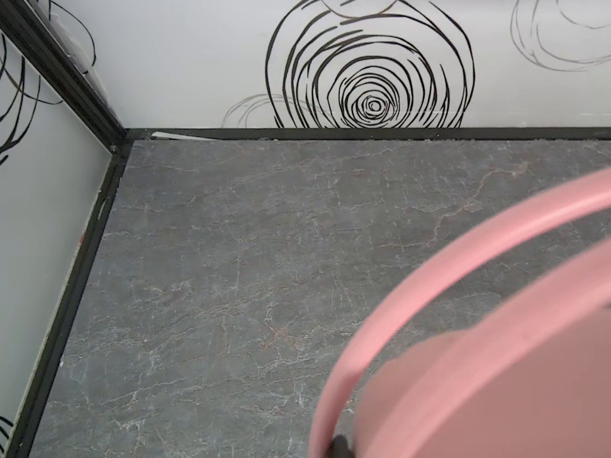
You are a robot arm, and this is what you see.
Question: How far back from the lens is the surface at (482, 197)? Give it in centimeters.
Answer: 50.8 cm.

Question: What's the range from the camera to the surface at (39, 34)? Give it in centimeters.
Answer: 53.0 cm.

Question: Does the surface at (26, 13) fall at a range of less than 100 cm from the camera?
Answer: Yes.

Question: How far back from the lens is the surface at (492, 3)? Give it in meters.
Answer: 0.439 m.

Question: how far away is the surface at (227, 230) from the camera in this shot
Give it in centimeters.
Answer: 54.5 cm.

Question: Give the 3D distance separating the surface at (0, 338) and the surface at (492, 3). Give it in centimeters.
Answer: 71.1 cm.

